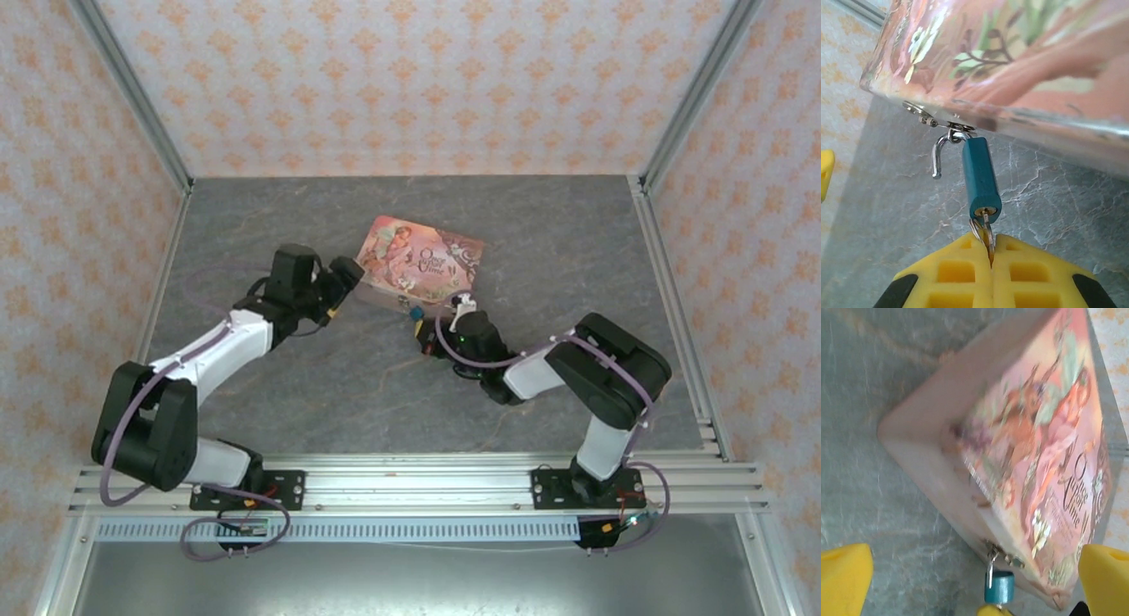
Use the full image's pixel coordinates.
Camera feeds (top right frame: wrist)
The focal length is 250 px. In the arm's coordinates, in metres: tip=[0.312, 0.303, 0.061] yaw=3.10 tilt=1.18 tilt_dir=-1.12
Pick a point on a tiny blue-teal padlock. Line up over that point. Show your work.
Tiny blue-teal padlock: at (980, 176)
Spot straight below the gripper: (1065, 254)
Gap right in the image ≈ 0.012 m, ignoring height (the point only appears left of the landing spot because of the viewpoint)
Gap up in the image ≈ 0.020 m
Image right, in the arm's axes = (cos(yaw), sin(yaw)) = (cos(3.10), sin(3.10)) = (-0.999, 0.042)
Image up, in the arm's axes = (-sin(yaw), cos(yaw)) = (-0.042, -0.999)
Move = gap right × image right + gap up × image up = 0.012 × (-0.999, 0.042) + 0.020 × (-0.042, -0.999) = (-0.013, -0.019) m
New position = tip + move = (0.312, 0.303) + (-0.013, -0.019) = (0.299, 0.284) m
Length of the move = √((-0.013)² + (-0.019)²) = 0.023 m
Lined up to begin with (within 0.02 m)? 0.023 ≥ 0.02, so no
